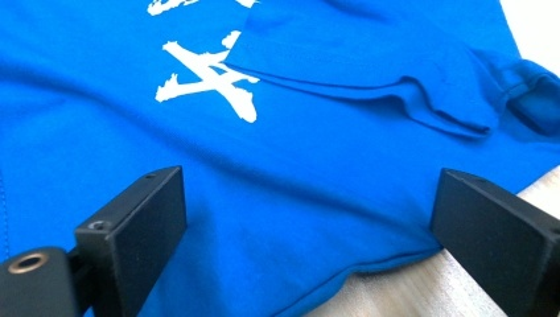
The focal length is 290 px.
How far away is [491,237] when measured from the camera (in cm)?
6.6

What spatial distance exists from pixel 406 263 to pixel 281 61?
9.3cm

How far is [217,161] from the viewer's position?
10.4 centimetres

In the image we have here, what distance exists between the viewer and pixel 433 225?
8.7cm

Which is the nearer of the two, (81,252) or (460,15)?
(81,252)

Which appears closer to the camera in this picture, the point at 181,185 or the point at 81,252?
the point at 81,252

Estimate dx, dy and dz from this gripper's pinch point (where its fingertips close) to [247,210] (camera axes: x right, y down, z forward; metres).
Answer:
(-0.020, 0.011, -0.014)

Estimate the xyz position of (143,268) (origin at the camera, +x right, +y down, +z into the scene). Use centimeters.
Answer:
(-3.2, 2.6, 6.6)

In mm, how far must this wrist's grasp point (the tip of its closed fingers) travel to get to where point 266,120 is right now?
26

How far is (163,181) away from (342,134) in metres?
0.066

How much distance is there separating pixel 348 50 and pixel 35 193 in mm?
137

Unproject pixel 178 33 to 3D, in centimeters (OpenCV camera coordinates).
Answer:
(-5.1, -6.3, 14.5)

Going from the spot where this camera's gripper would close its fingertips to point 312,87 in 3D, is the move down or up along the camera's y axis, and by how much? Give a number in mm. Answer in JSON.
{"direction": "up", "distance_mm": 36}

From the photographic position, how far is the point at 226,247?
9.3 cm

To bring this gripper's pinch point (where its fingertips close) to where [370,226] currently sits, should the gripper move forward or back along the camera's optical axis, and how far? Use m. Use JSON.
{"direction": "back", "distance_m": 0.019}

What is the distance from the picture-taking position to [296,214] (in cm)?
9.8

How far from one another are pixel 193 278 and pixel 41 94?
10.7 centimetres

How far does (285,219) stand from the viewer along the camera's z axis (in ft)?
0.318

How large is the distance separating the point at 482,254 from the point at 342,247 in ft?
0.121

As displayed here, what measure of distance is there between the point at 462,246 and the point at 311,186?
46 mm

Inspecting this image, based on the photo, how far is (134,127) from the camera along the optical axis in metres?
0.117

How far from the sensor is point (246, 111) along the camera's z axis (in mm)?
117

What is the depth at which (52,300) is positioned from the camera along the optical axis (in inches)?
1.66

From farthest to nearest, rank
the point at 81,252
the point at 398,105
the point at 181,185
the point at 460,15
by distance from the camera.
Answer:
the point at 460,15 > the point at 398,105 > the point at 181,185 > the point at 81,252

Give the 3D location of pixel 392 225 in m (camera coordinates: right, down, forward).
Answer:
(0.037, 0.022, 0.093)

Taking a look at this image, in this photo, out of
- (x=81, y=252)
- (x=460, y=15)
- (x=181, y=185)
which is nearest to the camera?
(x=81, y=252)
